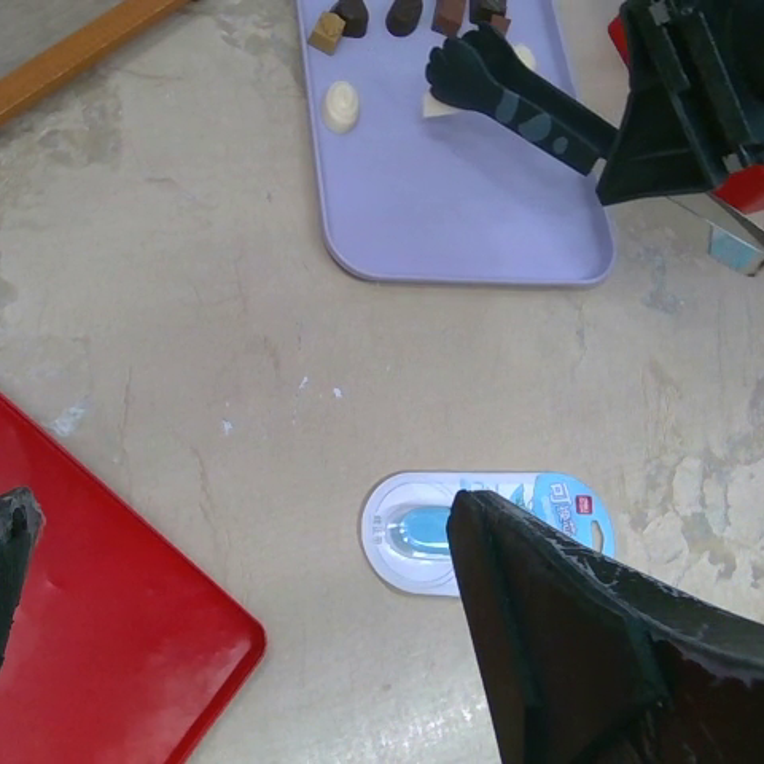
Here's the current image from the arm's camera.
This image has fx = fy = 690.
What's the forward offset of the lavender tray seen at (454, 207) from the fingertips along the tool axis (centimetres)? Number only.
33.2
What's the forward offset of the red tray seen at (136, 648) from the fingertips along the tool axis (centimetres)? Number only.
5.4
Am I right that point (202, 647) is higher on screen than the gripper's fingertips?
no
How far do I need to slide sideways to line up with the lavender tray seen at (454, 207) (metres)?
right: 0.120
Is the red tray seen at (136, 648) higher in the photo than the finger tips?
no
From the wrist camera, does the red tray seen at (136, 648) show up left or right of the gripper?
left
